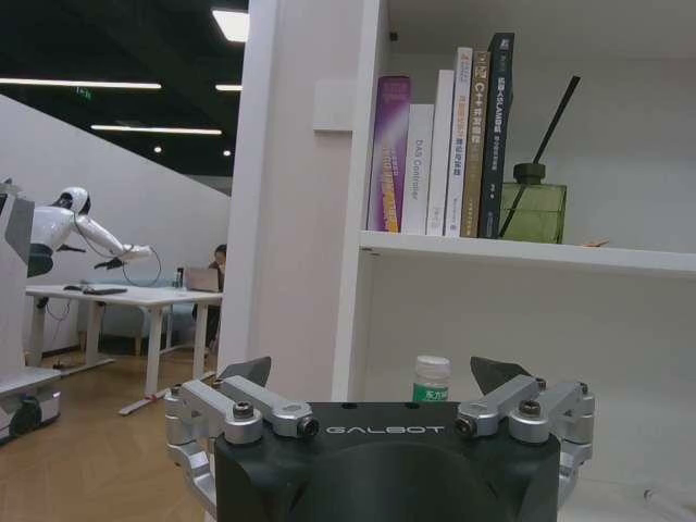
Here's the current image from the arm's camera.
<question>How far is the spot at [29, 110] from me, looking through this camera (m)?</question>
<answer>I'd say 3.378 meters.</answer>
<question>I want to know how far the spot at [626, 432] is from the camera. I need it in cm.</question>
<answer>Somewhere near 66.3 centimeters.</answer>
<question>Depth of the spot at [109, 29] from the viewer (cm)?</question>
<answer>It's 458.4 centimeters away.</answer>
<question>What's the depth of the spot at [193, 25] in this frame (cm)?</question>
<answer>Looks like 505.9 centimeters.</answer>
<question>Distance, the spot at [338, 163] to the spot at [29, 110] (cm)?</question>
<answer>Somewhere around 380.7 centimeters.</answer>
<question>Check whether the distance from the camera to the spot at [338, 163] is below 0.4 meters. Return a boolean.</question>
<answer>False</answer>
